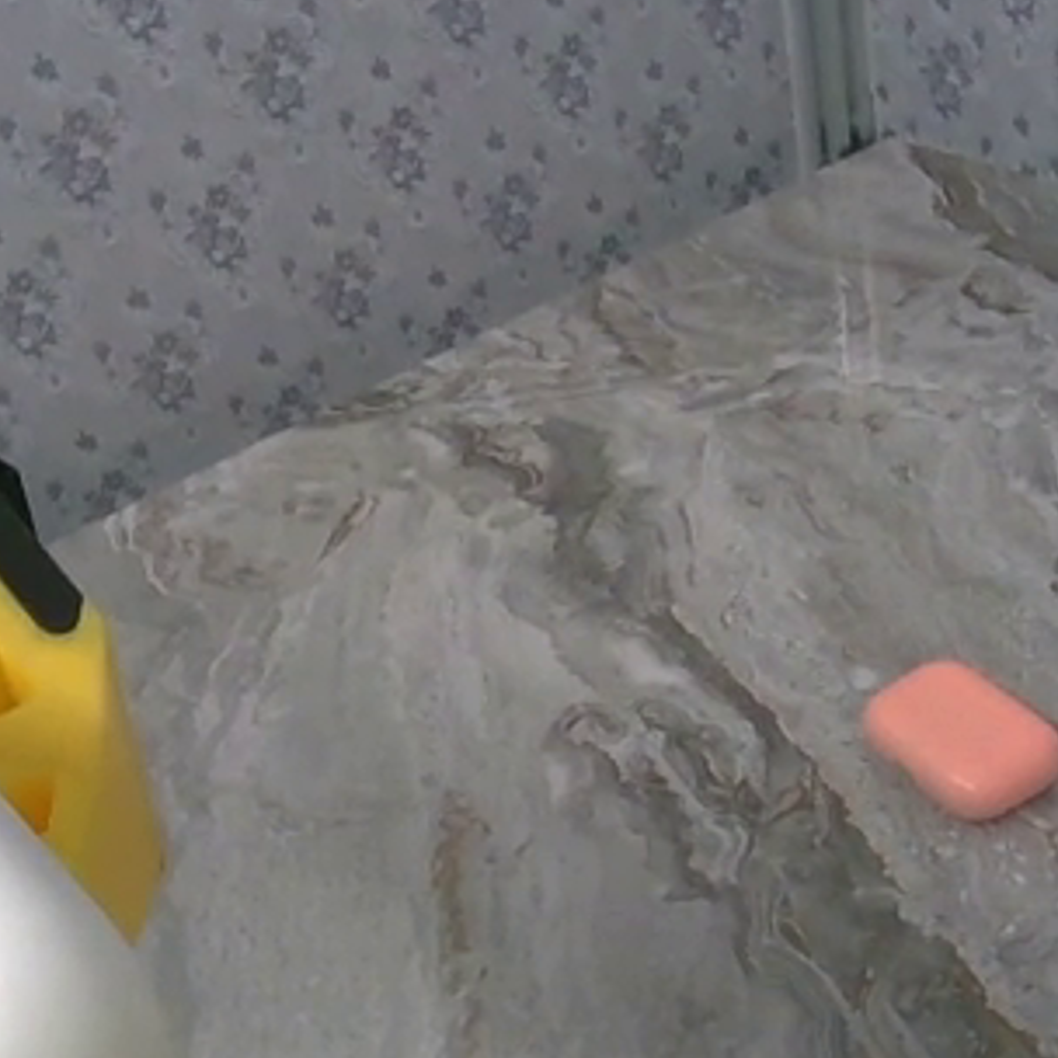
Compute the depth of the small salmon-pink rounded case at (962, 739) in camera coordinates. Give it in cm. 42.8 centimeters.
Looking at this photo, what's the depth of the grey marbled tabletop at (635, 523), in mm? 598 millimeters.
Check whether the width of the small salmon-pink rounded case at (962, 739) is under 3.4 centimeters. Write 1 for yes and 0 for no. 0
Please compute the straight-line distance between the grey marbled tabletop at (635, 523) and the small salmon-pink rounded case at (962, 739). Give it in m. 0.200 meters.
